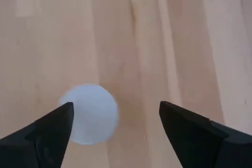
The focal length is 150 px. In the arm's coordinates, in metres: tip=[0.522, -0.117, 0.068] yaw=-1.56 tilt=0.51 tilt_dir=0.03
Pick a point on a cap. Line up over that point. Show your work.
Cap: at (89, 113)
Going straight down, the gripper lands at: (119, 109)
Offset right in the image ~ -0.023 m
Offset up in the image ~ -0.004 m
Image right, in the arm's axes = (cos(yaw), sin(yaw)) = (cos(-1.56), sin(-1.56)) = (0.011, -1.000)
Image up, in the arm's axes = (-sin(yaw), cos(yaw)) = (1.000, 0.011)
Move = offset right * image right + offset up * image up = -0.023 * (0.011, -1.000) + (-0.004) * (1.000, 0.011) = (-0.004, 0.023) m
New position = tip + move = (0.522, -0.117) + (-0.004, 0.023) = (0.518, -0.094) m
Distance to move = sqrt((-0.004)**2 + 0.023**2) = 0.023 m
Lined up already (within 0.02 m)? 0.023 >= 0.02, so no
